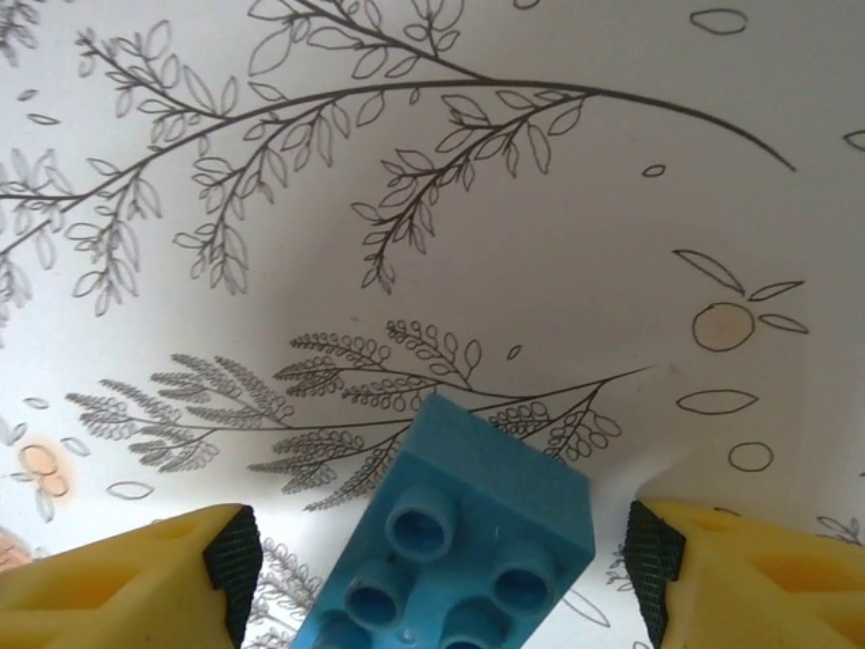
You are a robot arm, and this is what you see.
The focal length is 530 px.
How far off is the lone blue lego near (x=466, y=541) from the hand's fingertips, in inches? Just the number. 0.7
